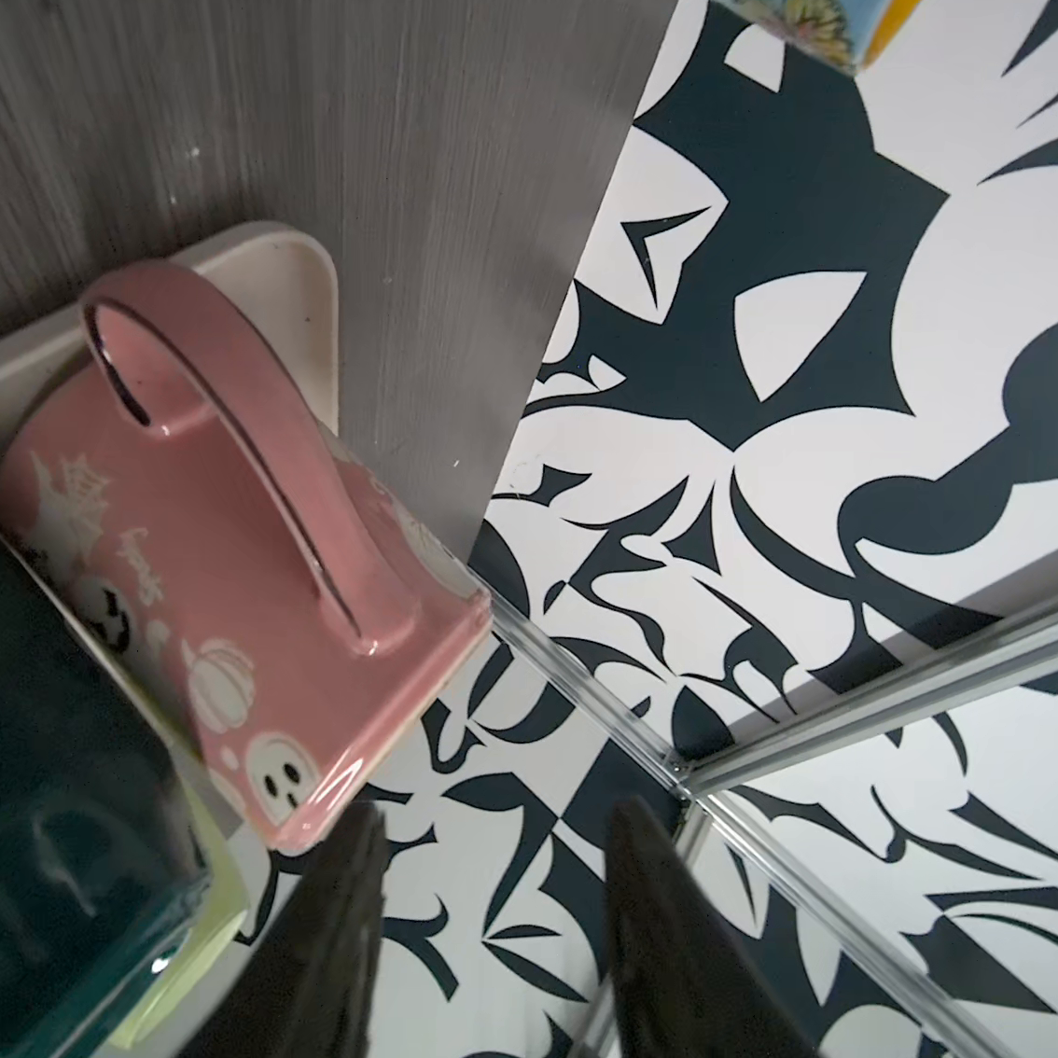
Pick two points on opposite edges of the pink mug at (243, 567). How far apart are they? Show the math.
True span ≈ 11.8 cm
Edges: (74, 375), (395, 740)
Span in pixels = √((395 − 74)² + (740 − 375)²) = 486 px
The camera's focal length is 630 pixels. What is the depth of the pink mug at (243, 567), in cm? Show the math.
Depth = focal length × true span / span in pixels = 630 × 11.8 / 486 = 15.3 cm
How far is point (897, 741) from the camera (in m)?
0.599
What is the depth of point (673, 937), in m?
0.067
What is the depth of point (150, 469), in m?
0.153
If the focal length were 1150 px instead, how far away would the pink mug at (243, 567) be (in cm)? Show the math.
Depth = focal length × true span / span in pixels = 1150 × 11.8 / 486 = 27.9 cm
